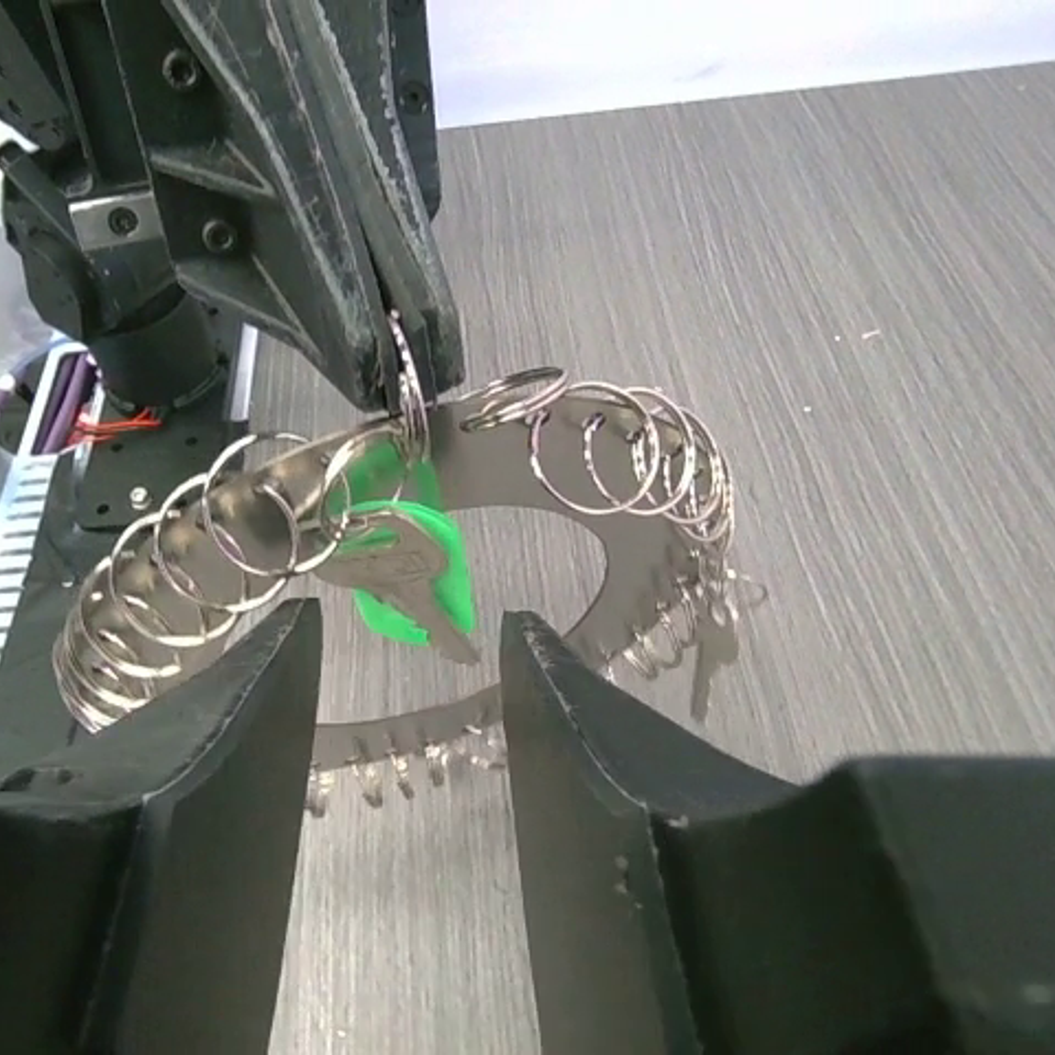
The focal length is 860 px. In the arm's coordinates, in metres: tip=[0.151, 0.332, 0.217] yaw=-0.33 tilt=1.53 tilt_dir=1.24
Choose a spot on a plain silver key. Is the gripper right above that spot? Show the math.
Plain silver key: at (401, 570)
Going straight down, the gripper lands at: (459, 913)
Offset right in the image: about -0.001 m
Offset up in the image: about 0.015 m
Image right, in the arm's axes = (cos(yaw), sin(yaw)) = (cos(-0.33), sin(-0.33)) = (0.946, -0.324)
Image up, in the arm's axes = (-sin(yaw), cos(yaw)) = (0.324, 0.946)
Move = offset right * image right + offset up * image up = -0.001 * (0.946, -0.324) + 0.015 * (0.324, 0.946) = (0.004, 0.015) m
Target = tip + move = (0.151, 0.332) + (0.004, 0.015) = (0.155, 0.347) m
Distance to move = sqrt(0.004^2 + 0.015^2) = 0.016 m
Lined up (within 0.02 m)? 0.016 < 0.02, so yes
